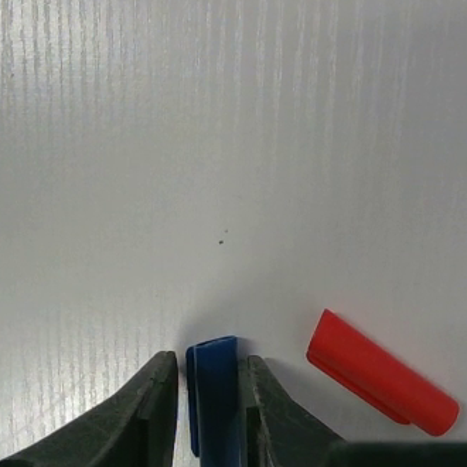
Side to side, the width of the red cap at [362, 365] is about 0.5 inches.
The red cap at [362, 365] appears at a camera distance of 5.5 inches.
